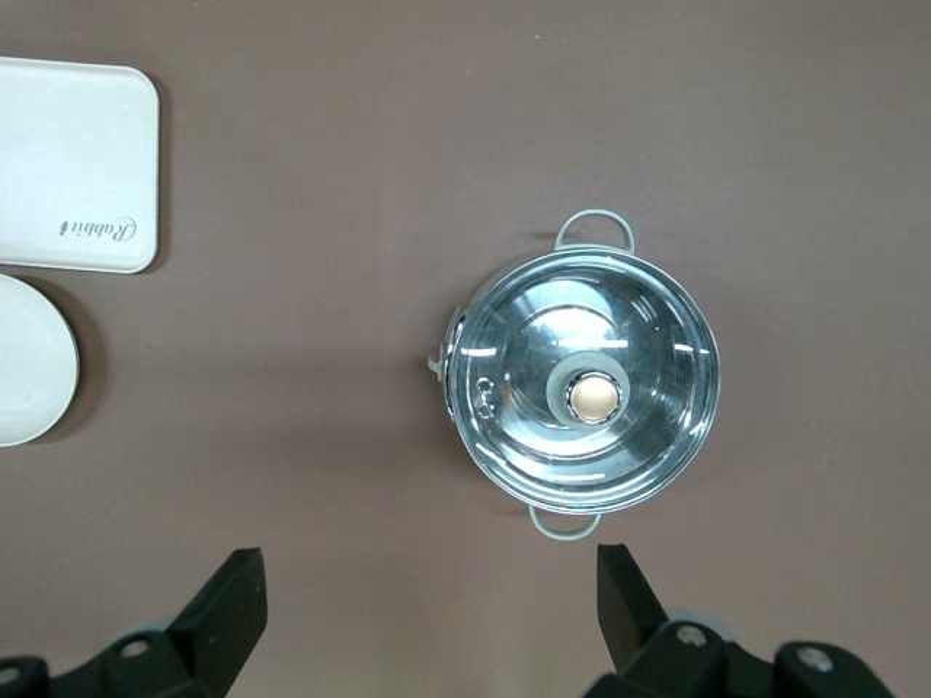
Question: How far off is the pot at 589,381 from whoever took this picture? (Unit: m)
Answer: approx. 0.455 meters

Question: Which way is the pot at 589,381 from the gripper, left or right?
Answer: right

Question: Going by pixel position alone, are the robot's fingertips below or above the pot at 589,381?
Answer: below

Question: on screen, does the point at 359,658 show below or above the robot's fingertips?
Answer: below

